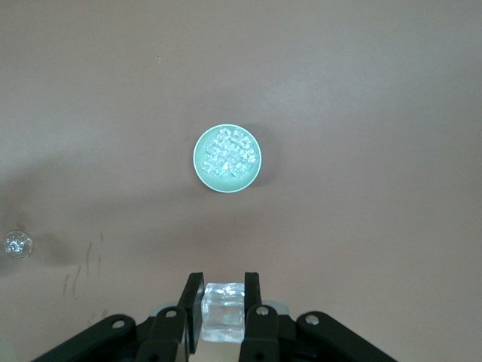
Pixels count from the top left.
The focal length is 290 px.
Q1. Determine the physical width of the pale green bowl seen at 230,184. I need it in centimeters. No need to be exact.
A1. 13 centimeters

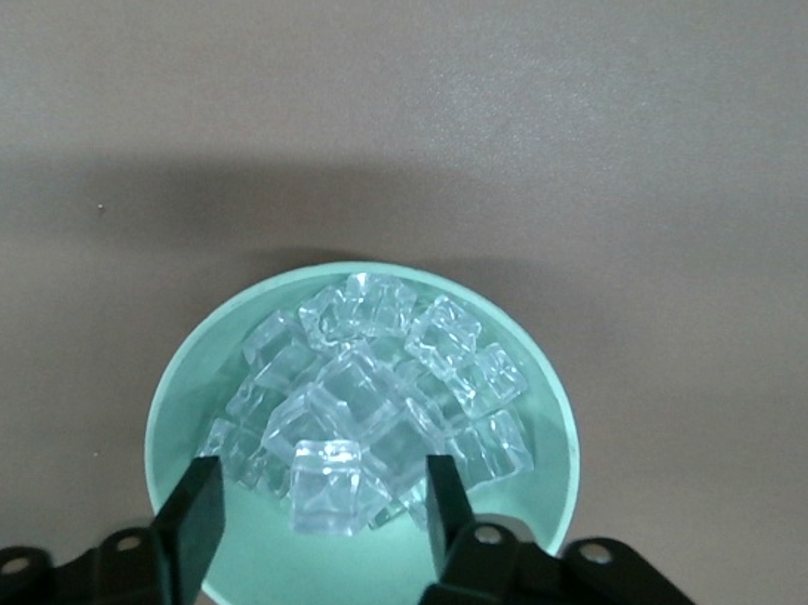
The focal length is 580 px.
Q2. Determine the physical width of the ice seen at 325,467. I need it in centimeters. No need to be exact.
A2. 2 centimeters

